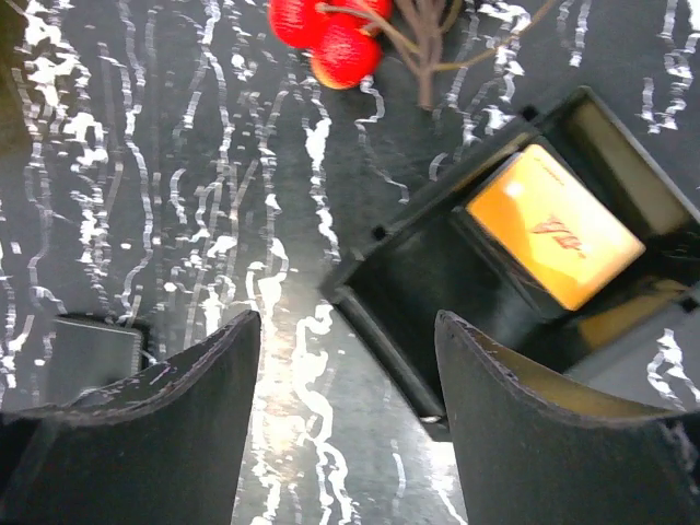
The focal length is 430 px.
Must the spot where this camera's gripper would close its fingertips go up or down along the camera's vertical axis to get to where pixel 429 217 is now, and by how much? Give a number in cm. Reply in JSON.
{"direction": "up", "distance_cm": 5.1}

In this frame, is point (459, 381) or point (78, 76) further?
point (78, 76)

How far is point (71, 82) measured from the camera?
12.99 inches

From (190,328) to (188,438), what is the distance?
25.3 cm

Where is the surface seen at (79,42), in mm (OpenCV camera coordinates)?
(-213, -174, 327)

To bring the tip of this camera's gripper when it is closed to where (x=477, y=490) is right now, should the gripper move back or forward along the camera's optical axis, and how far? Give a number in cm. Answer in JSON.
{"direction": "back", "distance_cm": 4.7}

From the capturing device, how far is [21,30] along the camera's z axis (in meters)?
0.336

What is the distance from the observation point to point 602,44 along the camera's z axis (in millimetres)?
261

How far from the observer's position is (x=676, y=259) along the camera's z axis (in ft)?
0.718

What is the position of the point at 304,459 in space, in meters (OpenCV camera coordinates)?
(-0.036, 0.139, 0.308)

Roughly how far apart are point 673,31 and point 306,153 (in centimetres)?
23.6

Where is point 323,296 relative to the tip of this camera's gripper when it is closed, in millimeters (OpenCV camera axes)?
(-20, 1, 151)

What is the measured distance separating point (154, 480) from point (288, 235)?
0.241 metres

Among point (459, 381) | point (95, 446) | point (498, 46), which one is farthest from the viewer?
point (498, 46)

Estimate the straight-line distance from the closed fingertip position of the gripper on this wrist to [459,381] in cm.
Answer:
4.6

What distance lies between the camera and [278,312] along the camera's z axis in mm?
306

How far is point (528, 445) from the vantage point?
2.84 inches

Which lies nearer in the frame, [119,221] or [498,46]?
[498,46]

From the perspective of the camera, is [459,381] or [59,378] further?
[59,378]

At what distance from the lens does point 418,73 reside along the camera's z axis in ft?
0.801

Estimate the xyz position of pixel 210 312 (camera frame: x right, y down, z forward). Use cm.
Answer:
(-10.6, 3.3, 31.6)

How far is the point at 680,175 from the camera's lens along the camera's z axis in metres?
0.255

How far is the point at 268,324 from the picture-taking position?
1.011 ft

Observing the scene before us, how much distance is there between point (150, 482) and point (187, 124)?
29.7cm

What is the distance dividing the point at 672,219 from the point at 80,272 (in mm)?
399

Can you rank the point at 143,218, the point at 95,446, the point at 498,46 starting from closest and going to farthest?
the point at 95,446, the point at 498,46, the point at 143,218

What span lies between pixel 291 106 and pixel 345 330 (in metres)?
0.161
